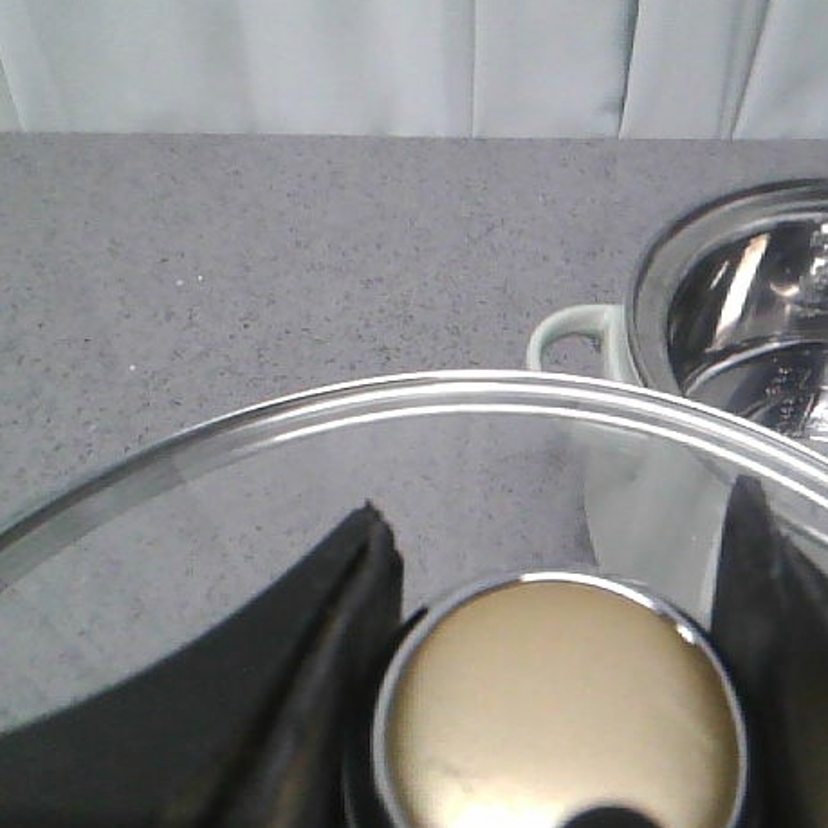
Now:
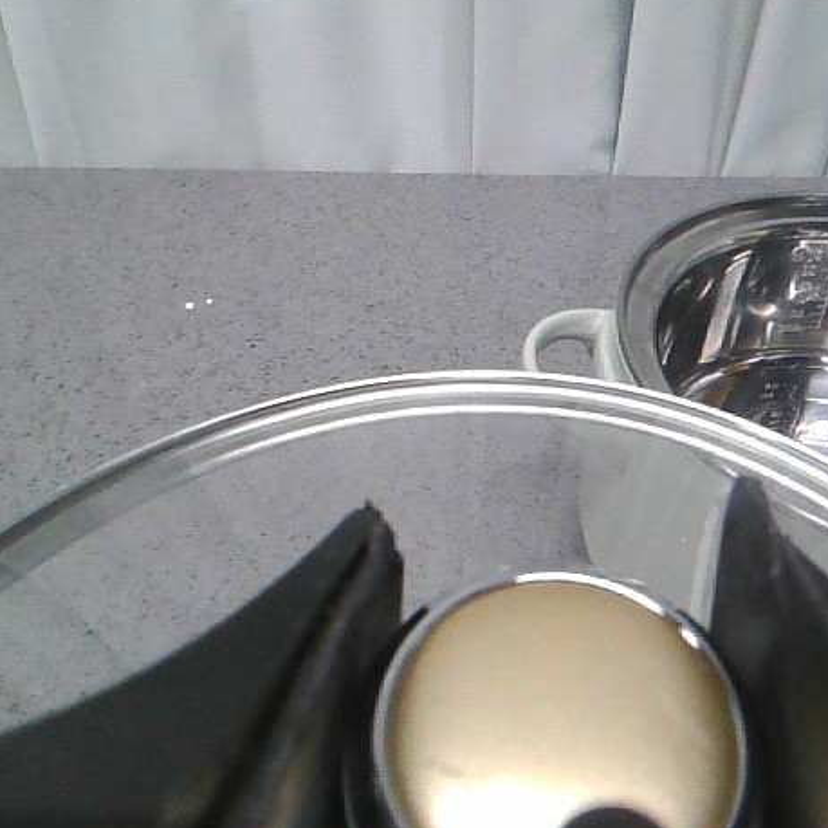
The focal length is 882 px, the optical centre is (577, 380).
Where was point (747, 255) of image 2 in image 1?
[763, 240]
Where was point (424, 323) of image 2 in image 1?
[424, 301]
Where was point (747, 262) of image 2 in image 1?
[764, 247]
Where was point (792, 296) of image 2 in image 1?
[810, 281]
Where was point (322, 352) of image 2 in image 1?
[317, 332]
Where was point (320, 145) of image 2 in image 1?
[314, 107]
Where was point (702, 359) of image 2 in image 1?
[713, 346]
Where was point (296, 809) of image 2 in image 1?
on the gripper
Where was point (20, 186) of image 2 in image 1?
[3, 152]
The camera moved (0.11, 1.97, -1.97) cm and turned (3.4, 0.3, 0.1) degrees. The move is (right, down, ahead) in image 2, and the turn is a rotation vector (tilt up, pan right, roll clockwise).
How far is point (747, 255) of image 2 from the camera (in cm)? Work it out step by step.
Match in image 1: (763, 240)
Lens distortion: small
Without the rotation = (763, 240) rotated by (-3.4, -0.3, -0.1) degrees = (757, 293)
Shift in y = 293 - 255 = 38 px
Pixels from centre = 293 - 380 = -87 px
Depth = (focal length * move down - pixels from centre * move ahead) / shift = (882 * 1.97 - (-87) * (-1.97)) / 38 = (1737.54 - 171.39) / 38 = 1566.15 / 38 = 41.2 cm
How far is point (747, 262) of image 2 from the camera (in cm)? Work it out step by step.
Match in image 1: (764, 247)
Lens distortion: small
Without the rotation = (764, 247) rotated by (-3.4, -0.3, -0.1) degrees = (758, 300)
Shift in y = 300 - 262 = 38 px
Pixels from centre = 300 - 380 = -80 px
Depth = (focal length * move down - pixels from centre * move ahead) / shift = (882 * 1.97 - (-80) * (-1.97)) / 38 = (1737.54 - 157.6) / 38 = 1579.94 / 38 = 41.6 cm
